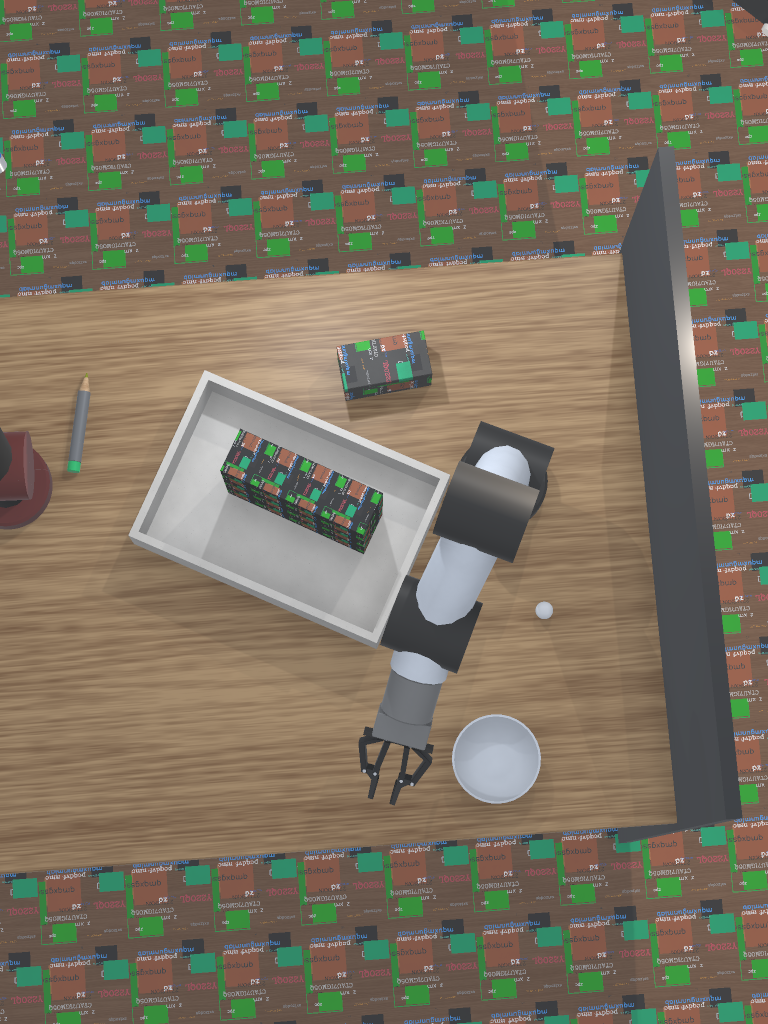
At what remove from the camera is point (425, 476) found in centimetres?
310.8

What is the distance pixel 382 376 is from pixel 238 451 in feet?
0.838

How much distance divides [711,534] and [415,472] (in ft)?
1.804

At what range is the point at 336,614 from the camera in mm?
3117

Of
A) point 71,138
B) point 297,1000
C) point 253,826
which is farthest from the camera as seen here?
point 71,138

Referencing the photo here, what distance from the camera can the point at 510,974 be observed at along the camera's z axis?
3790mm

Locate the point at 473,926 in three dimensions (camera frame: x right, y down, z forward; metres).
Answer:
(0.156, 0.722, 3.804)

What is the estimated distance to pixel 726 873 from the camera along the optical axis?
3.821m

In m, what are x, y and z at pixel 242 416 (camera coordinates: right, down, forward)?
(-0.205, -0.138, 3.167)

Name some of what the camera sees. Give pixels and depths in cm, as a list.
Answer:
- ball [544, 610]: 309.7 cm
- marker [79, 427]: 314.8 cm

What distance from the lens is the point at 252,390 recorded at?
10.170 ft

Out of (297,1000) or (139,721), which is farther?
(297,1000)

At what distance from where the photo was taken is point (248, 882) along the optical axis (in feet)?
12.520

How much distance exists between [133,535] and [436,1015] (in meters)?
1.186

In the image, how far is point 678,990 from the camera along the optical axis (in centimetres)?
378.6

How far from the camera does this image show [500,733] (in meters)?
3.085

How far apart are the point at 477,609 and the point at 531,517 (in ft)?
1.022

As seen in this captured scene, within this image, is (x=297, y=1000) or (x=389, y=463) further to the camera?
(x=297, y=1000)
